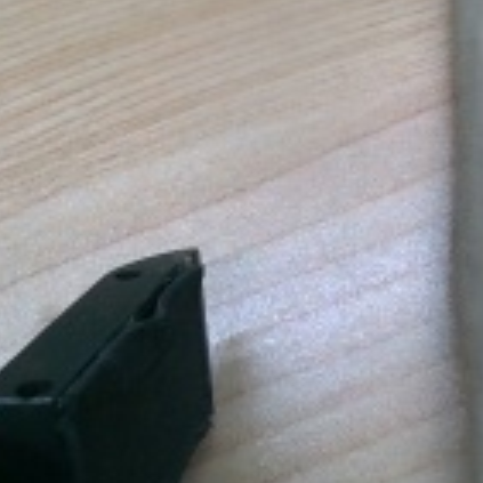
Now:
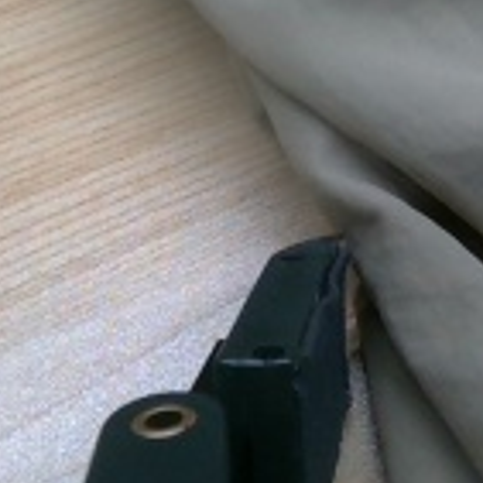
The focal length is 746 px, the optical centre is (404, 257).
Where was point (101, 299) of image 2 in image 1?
[286, 105]
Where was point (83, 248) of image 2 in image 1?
[271, 61]
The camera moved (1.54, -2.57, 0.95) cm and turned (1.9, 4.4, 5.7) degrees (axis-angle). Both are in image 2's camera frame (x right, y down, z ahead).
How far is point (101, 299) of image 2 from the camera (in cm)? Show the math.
Match in image 1: (286, 105)
Lens distortion: small
With the camera's turn undone = (286, 105) rotated by (-1.9, -4.4, -5.7) degrees = (214, 144)
Disparity in y = 144 - 299 = -155 px
Pixels from centre = 144 - 257 = -113 px
Depth = (focal length * move down - pixels from centre * move ahead) / disparity = (746 * (-2.57) - (-113) * 0.95) / (-155) = (-1917.22 - (-107.35)) / (-155) = -1809.87 / (-155) = 11.7 cm
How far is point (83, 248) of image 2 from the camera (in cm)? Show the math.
Match in image 1: (271, 61)
Lens distortion: small
With the camera's turn undone = (271, 61) rotated by (-1.9, -4.4, -5.7) degrees = (194, 101)
Disparity in y = 101 - 248 = -147 px
Pixels from centre = 101 - 257 = -156 px
Depth = (focal length * move down - pixels from centre * move ahead) / disparity = (746 * (-2.57) - (-156) * 0.95) / (-147) = (-1917.22 - (-148.2)) / (-147) = -1769.02 / (-147) = 12.0 cm
